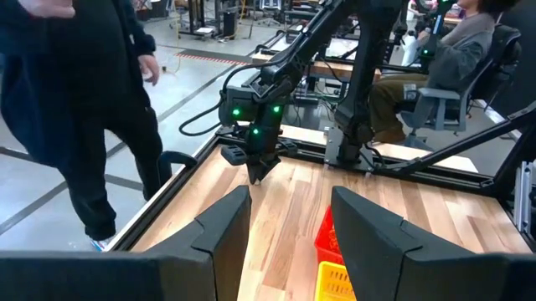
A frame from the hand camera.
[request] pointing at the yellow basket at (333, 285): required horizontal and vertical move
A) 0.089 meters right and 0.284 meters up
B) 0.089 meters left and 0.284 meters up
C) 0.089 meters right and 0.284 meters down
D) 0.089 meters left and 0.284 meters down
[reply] C) 0.089 meters right and 0.284 meters down
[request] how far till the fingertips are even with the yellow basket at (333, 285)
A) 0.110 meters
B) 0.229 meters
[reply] B) 0.229 meters
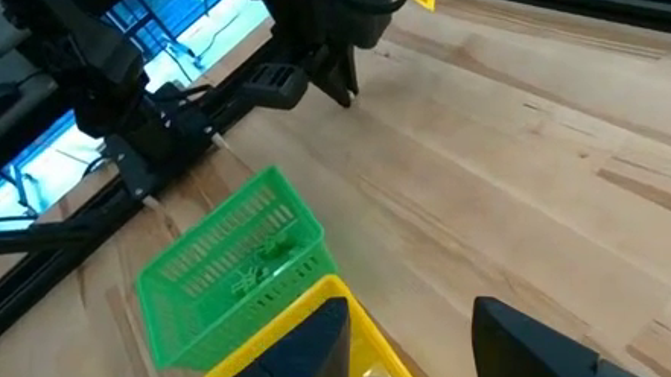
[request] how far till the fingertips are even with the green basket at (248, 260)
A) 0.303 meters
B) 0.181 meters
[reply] A) 0.303 meters
